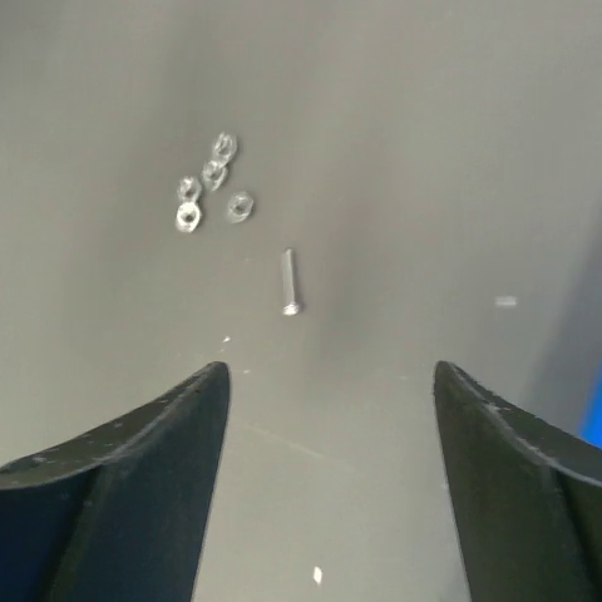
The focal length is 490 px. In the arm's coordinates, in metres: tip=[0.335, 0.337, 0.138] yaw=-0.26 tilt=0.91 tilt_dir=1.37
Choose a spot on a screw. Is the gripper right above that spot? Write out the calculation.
Screw: pixel (291, 307)
Spot straight below the gripper: (352, 349)
Gap right in the image ~ -0.033 m
Gap up in the image ~ 0.022 m
Image right, in the arm's axes = (cos(yaw), sin(yaw)) = (cos(-0.26), sin(-0.26)) = (0.966, -0.257)
Image up, in the arm's axes = (-sin(yaw), cos(yaw)) = (0.257, 0.966)
Move = gap right * image right + gap up * image up = -0.033 * (0.966, -0.257) + 0.022 * (0.257, 0.966) = (-0.026, 0.030) m
New position = tip + move = (0.335, 0.337) + (-0.026, 0.030) = (0.309, 0.367) m
Length of the move = sqrt((-0.026)**2 + 0.030**2) = 0.040 m
Lined up (within 0.02 m)? 0.040 >= 0.02, so no
